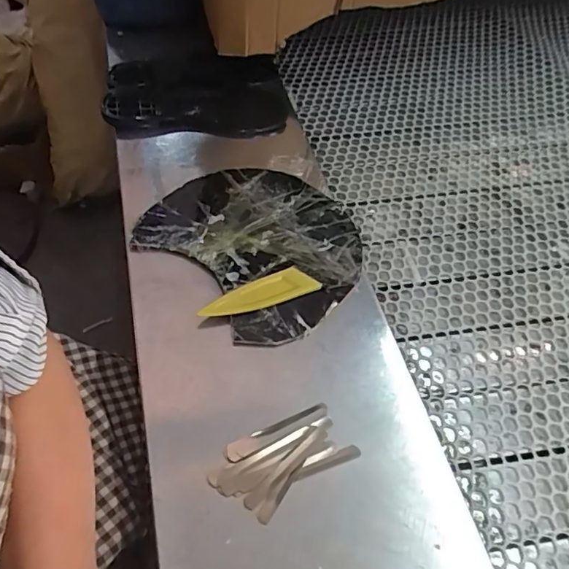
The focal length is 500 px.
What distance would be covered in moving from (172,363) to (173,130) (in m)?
0.344

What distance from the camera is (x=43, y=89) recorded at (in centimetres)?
148.7

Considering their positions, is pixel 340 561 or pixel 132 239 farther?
pixel 132 239

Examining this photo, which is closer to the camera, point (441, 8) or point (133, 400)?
point (133, 400)

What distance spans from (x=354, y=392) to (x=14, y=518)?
0.293m

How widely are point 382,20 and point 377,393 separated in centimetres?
72.6

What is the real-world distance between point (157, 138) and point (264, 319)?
1.006ft

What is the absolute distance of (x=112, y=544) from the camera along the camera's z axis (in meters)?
0.395

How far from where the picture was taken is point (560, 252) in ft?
2.059

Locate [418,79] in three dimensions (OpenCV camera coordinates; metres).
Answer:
(0.203, -0.318, 0.813)

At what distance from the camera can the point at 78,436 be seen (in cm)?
32.0

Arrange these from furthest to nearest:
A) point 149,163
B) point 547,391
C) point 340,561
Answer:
point 149,163 > point 547,391 > point 340,561

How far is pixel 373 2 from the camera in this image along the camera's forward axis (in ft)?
2.382

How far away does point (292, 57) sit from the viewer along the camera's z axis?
0.833 meters

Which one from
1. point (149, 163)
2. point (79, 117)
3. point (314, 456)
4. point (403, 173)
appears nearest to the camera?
point (314, 456)

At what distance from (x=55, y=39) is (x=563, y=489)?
163.1 centimetres

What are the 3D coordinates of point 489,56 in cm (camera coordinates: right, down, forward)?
(32.8, -37.1, 87.0)

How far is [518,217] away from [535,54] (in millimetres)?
381

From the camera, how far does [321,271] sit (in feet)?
1.760

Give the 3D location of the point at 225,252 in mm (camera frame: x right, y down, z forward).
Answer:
(-64, -34, 531)

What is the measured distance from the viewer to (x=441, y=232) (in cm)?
63.1

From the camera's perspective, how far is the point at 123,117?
0.635 m

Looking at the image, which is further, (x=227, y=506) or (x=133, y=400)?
(x=133, y=400)
